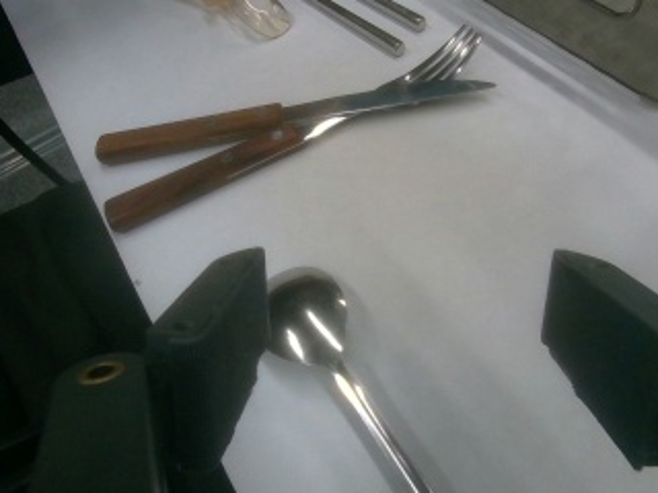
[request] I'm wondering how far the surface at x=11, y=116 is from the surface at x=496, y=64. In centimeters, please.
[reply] 144.9 cm.
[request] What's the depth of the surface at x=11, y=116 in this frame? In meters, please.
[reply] 1.291 m.
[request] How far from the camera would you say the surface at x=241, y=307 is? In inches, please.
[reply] 3.3 in.
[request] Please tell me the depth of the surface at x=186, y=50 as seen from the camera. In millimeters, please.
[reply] 281 mm.
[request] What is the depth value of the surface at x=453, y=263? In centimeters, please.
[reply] 18.2 cm.
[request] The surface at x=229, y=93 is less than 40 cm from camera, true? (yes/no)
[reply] Yes.
